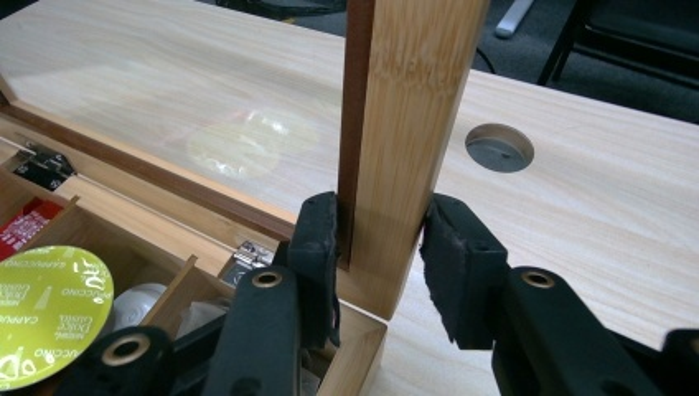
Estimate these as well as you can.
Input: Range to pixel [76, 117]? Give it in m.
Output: It's about 0.306 metres away.
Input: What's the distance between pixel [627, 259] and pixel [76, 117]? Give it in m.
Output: Roughly 0.426 metres in a straight line.
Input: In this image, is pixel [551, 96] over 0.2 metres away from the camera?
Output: Yes.
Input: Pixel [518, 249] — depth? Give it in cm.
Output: I'd estimate 22.1 centimetres.
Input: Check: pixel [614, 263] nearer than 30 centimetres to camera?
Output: Yes.
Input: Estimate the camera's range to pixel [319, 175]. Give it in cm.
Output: Its depth is about 26.0 centimetres.
